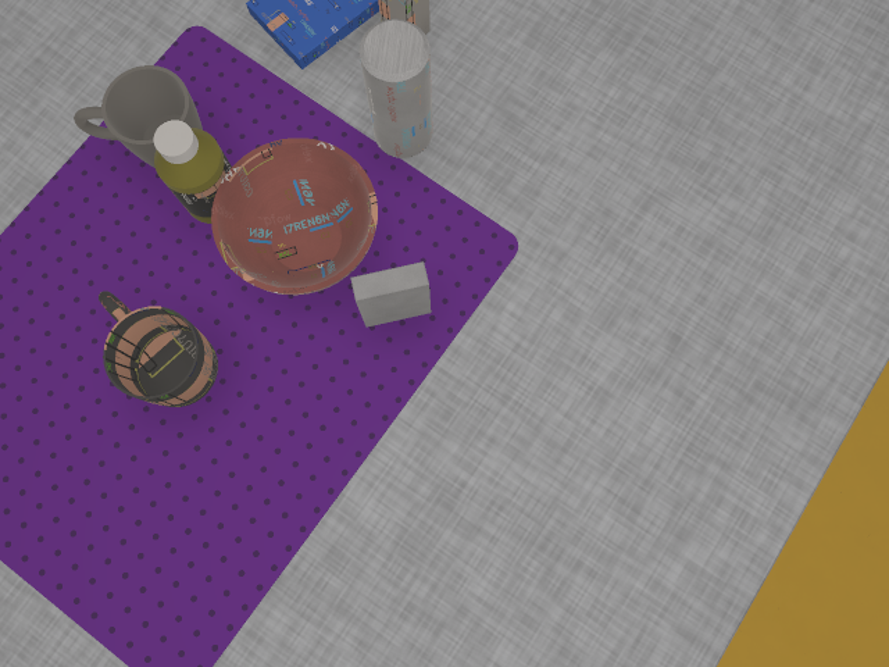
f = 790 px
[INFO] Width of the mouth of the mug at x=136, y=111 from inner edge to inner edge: 65 mm
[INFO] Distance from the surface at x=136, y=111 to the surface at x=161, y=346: 211 mm
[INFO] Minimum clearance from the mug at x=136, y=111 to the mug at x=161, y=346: 120 mm
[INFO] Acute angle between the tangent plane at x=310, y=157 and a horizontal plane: 67 degrees
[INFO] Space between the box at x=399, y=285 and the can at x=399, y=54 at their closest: 126 mm
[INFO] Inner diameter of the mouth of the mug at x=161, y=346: 69 mm
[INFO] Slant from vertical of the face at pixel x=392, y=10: 0 degrees
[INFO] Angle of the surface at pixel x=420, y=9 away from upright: 0 degrees
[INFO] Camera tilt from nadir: 13 degrees
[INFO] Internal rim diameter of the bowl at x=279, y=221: 124 mm
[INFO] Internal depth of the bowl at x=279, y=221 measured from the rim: 55 mm
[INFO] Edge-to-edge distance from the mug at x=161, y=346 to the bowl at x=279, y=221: 52 mm
